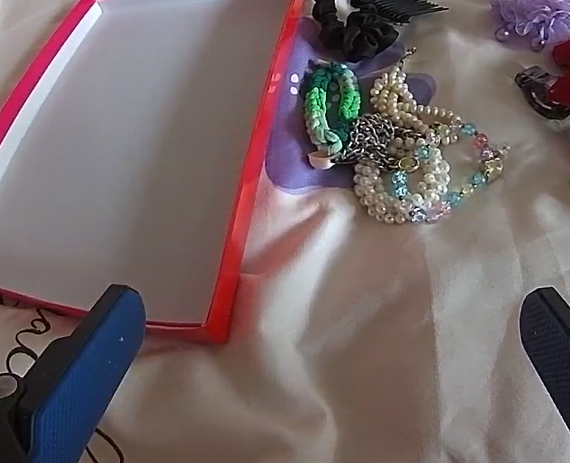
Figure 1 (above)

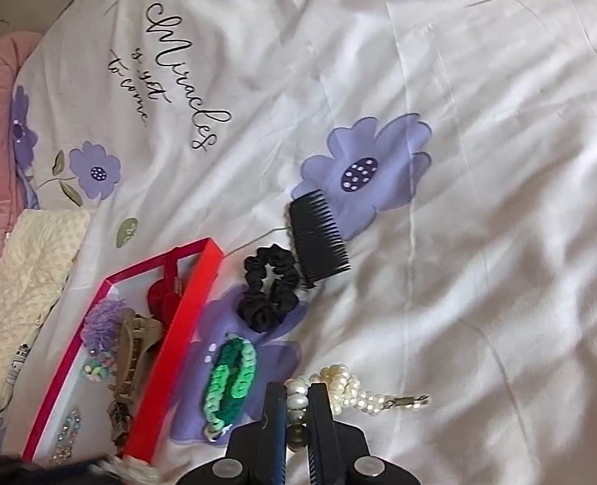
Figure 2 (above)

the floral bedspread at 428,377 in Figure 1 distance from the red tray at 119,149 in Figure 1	230 millimetres.
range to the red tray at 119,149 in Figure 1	285 millimetres.
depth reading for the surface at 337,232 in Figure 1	236 millimetres.
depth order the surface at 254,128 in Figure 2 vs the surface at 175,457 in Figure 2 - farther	The surface at 254,128 in Figure 2.
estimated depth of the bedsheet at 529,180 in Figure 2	257 millimetres.
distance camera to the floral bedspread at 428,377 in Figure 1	173 millimetres.
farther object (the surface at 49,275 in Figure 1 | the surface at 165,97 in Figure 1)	The surface at 165,97 in Figure 1.
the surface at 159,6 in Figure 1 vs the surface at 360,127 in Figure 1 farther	The surface at 159,6 in Figure 1.
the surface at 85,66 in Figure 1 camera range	338 millimetres.
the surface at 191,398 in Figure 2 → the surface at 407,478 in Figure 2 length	254 millimetres.
